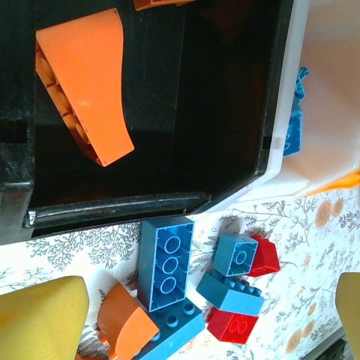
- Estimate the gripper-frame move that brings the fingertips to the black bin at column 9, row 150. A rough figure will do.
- Looks like 6 cm left, 4 cm up and 1 cm forward.
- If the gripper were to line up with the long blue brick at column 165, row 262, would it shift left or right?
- Left, as far as I can tell.
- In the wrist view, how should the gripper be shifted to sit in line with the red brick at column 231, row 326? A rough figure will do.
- 2 cm right and 17 cm down.
